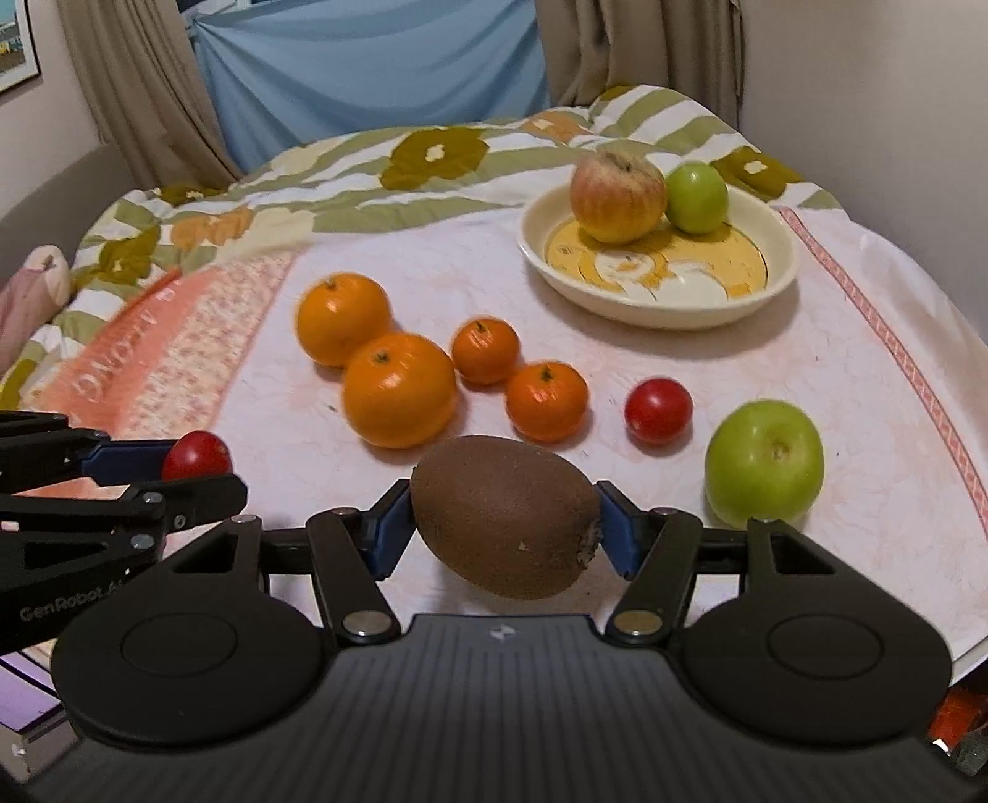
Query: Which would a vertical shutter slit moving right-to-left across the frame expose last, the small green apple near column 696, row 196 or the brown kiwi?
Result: the brown kiwi
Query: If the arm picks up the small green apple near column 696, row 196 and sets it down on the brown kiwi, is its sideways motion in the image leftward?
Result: yes
